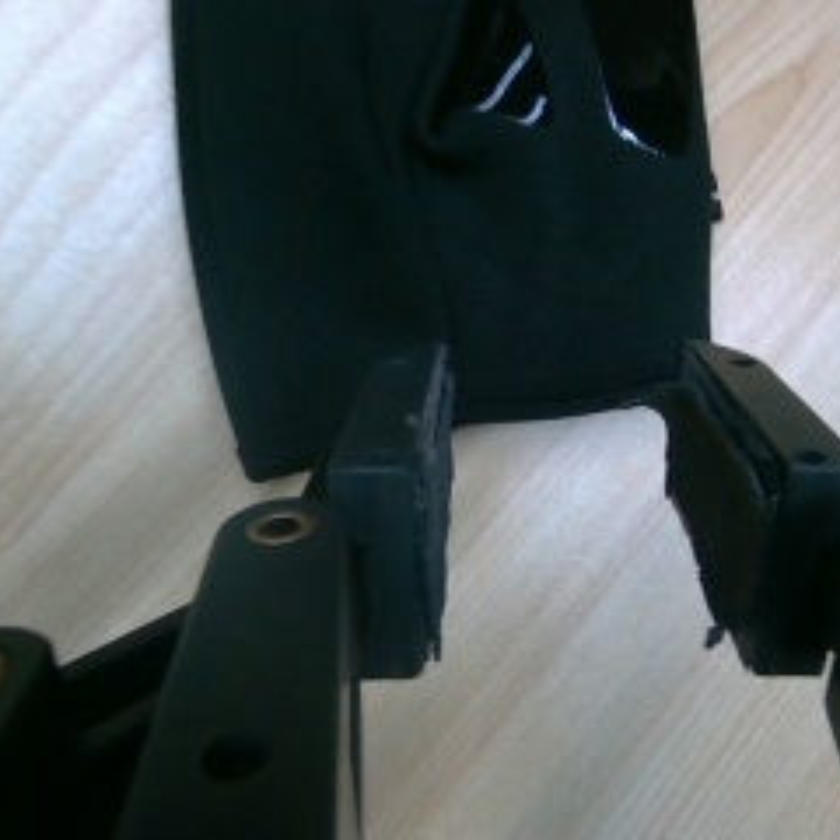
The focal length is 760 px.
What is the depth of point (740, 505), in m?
0.09
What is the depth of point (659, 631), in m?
0.15
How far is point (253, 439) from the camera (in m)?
0.13
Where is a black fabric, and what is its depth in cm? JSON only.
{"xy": [446, 166], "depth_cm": 13.6}
